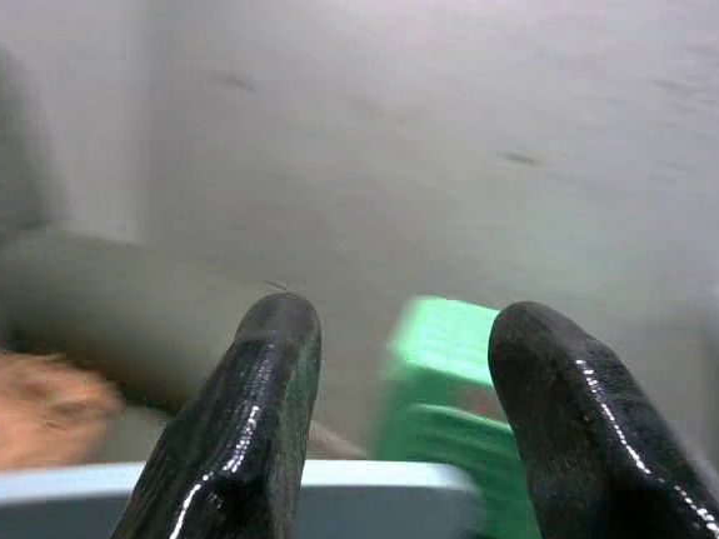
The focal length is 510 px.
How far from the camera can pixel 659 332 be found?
829mm

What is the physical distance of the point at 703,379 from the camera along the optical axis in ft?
2.68

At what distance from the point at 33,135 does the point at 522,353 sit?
3.488ft

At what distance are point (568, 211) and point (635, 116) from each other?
0.18m

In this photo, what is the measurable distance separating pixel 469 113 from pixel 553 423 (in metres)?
0.89

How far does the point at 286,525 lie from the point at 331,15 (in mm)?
1058

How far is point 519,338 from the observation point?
0.287 feet

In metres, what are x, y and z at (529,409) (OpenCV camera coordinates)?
(0.029, 0.024, 0.083)

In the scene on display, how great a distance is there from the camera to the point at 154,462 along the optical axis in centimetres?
6.0

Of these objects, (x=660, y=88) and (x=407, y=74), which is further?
(x=407, y=74)

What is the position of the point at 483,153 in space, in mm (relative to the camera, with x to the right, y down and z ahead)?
(222, -207, 898)

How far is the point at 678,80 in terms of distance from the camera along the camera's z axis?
77.7 cm

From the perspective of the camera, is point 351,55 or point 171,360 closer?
point 171,360

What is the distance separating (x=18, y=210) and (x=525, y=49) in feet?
2.96

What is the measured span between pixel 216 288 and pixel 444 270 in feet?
1.40

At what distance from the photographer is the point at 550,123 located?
84.4 centimetres

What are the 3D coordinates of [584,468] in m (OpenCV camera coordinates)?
(0.029, 0.026, 0.063)

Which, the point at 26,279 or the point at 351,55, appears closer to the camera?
the point at 26,279

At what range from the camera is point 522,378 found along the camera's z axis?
86 millimetres

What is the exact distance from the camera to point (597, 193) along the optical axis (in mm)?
832

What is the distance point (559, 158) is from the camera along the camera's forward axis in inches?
33.35
